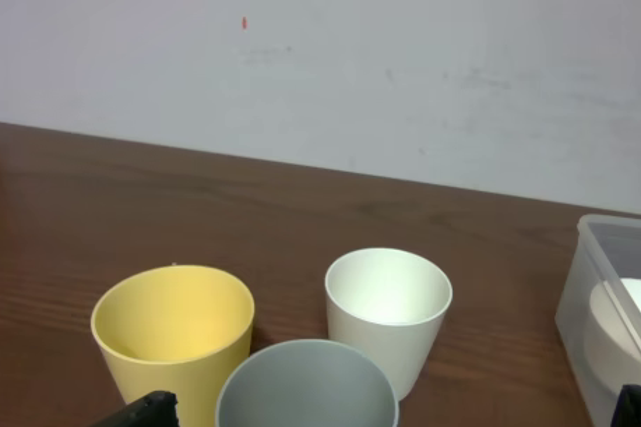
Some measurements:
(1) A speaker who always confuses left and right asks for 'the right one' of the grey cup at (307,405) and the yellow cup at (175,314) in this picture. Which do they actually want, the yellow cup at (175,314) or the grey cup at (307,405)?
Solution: The yellow cup.
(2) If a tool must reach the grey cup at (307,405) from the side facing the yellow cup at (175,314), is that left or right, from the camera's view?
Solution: Left.
